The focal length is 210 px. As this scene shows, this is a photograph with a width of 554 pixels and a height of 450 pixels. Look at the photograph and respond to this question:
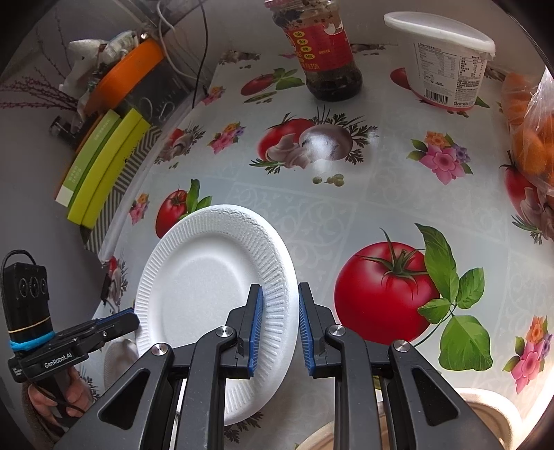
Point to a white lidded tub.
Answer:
[446,65]

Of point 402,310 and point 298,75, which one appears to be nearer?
point 402,310

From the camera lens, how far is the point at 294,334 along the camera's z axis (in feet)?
0.34

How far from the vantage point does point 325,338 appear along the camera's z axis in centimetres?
7.6

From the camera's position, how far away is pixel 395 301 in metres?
0.11

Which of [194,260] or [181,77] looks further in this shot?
[181,77]

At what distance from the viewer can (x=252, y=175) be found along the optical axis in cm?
20.4

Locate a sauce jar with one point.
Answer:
[321, 48]

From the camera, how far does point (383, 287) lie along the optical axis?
0.12 metres

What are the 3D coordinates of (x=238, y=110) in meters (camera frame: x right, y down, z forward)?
(-0.057, -0.186, 0.276)

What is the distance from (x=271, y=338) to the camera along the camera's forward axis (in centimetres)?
10.7

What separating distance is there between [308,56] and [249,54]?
279 millimetres

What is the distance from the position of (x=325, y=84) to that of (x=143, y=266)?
30.7cm

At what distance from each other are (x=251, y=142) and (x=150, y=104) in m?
0.39

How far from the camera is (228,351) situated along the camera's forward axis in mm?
72

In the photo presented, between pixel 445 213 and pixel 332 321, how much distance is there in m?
0.11

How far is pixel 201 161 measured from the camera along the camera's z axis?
258 mm

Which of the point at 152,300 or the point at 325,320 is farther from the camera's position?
the point at 152,300

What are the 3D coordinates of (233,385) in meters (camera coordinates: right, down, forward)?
(-0.027, 0.094, 0.108)
